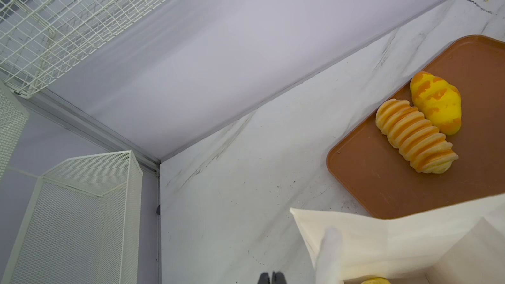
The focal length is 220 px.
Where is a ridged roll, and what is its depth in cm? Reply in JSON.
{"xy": [412, 135], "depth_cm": 34.5}
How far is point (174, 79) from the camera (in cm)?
47.7
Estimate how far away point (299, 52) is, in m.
0.510
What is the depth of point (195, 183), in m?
0.530
